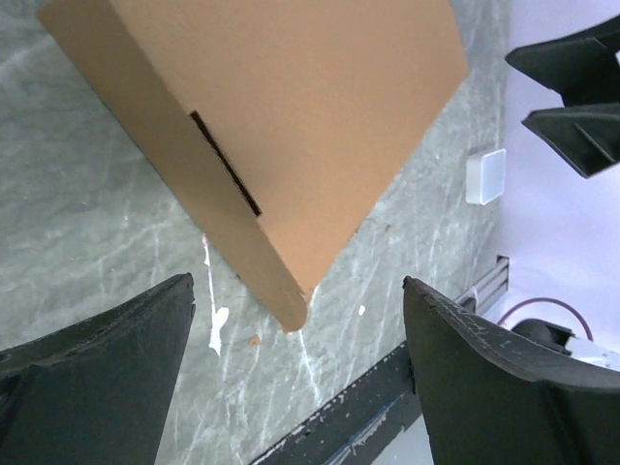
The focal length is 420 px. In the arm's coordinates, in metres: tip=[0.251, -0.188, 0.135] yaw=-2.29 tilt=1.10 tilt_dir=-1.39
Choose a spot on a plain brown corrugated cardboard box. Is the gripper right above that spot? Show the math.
Plain brown corrugated cardboard box: at (319, 81)
Spot straight below the gripper: (127, 248)
Error right in the image ~ 0.077 m
Error up in the image ~ 0.091 m
Image right, in the arm's axes = (cos(yaw), sin(yaw)) = (cos(-2.29), sin(-2.29)) = (-0.659, -0.752)
Image up, in the arm's axes = (-sin(yaw), cos(yaw)) = (0.752, -0.659)
Move = error right * image right + error up * image up = 0.077 * (-0.659, -0.752) + 0.091 * (0.752, -0.659) = (0.018, -0.118) m
Target = tip + move = (0.251, -0.188) + (0.018, -0.118) = (0.269, -0.306) m
Distance to move = sqrt(0.018**2 + (-0.118)**2) = 0.119 m
Lined up (within 0.02 m)? 0.119 >= 0.02, so no
